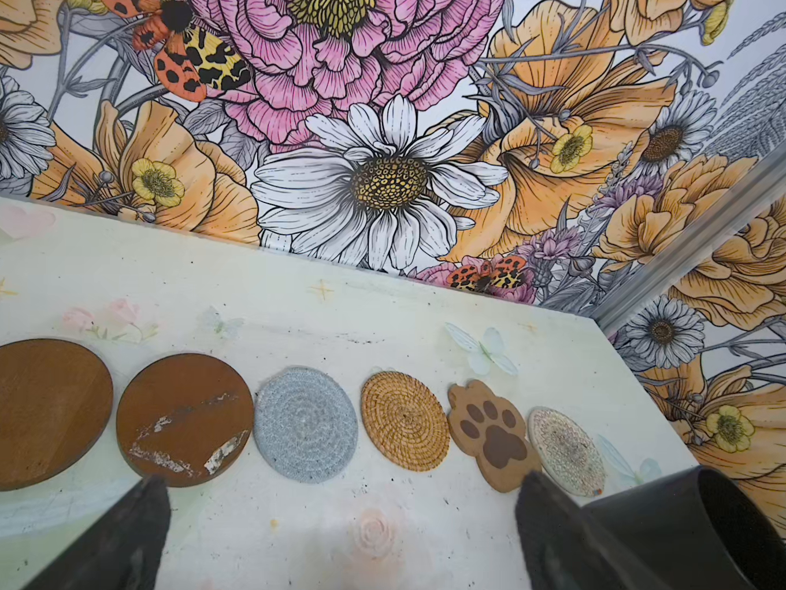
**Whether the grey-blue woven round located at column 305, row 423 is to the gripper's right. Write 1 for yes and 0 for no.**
0

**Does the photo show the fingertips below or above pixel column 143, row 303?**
below

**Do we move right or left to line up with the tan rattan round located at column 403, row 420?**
right

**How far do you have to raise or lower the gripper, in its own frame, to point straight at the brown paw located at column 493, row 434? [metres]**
0.270 metres down

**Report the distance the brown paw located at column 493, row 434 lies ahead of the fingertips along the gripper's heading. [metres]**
0.265 metres

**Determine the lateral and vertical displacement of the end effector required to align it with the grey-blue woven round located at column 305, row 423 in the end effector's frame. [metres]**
0.035 metres to the left; 0.195 metres down

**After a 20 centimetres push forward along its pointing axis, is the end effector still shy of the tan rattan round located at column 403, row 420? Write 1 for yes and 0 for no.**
1

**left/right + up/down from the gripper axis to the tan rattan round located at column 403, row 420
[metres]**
0.066 metres to the right; 0.230 metres down

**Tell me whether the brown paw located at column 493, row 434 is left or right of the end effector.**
right

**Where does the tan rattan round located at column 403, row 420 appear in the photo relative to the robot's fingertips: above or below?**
above

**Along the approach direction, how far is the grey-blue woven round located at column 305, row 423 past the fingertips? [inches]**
8.3 inches

